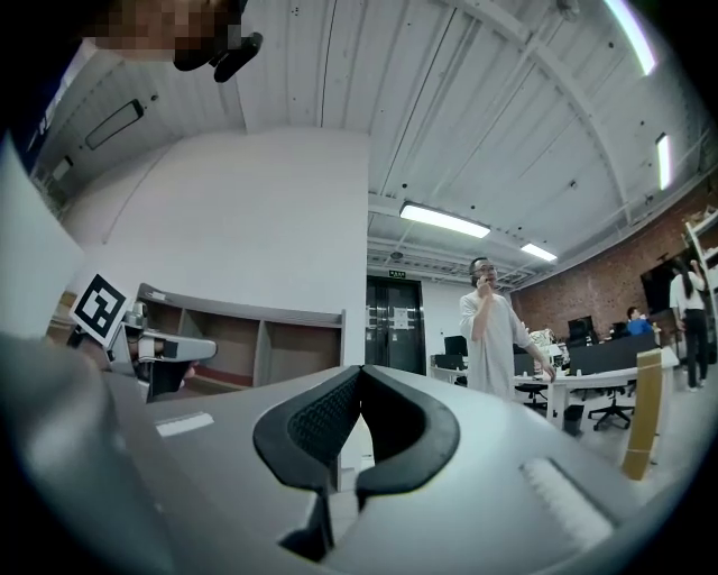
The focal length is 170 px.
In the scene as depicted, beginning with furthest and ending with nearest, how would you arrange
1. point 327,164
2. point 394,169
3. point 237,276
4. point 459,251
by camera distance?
point 459,251, point 394,169, point 327,164, point 237,276

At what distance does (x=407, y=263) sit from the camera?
3.629 metres

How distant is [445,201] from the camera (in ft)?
6.439

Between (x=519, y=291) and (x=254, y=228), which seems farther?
(x=519, y=291)

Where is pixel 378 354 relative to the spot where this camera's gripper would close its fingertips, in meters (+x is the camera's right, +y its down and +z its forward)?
(0.327, 1.425, 3.190)

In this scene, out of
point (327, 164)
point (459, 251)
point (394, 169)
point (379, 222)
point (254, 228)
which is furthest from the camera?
point (459, 251)

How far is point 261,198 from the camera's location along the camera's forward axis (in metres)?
0.774

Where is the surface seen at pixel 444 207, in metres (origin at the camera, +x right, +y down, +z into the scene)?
(1.105, -1.009, 2.055)

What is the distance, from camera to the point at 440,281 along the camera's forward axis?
157.81 inches

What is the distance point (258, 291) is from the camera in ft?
2.007

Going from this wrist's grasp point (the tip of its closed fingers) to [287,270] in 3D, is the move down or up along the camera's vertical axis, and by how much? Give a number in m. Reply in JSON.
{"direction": "up", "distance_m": 0.102}

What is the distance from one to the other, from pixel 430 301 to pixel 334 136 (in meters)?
3.624

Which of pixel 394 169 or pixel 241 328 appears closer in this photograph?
pixel 241 328

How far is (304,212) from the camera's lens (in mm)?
786

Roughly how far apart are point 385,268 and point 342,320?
2879 mm

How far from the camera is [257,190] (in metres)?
0.787

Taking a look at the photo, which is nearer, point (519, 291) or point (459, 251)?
point (459, 251)

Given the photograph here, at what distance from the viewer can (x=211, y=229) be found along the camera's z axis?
657 millimetres

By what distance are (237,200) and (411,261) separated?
3289 millimetres

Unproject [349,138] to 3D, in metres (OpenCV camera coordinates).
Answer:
(-0.111, -1.179, 1.151)

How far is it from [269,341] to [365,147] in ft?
4.728

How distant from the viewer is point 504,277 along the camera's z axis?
150.89 inches

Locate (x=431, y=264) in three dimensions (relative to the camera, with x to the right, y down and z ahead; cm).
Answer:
(153.8, -39.3, 365.2)

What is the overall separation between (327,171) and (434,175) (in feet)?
4.415

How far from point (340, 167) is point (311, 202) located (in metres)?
0.379

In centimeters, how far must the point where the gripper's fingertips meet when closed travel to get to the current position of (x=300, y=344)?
54.8

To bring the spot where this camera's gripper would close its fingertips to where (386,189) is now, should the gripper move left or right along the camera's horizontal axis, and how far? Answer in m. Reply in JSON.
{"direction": "right", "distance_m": 0.287}
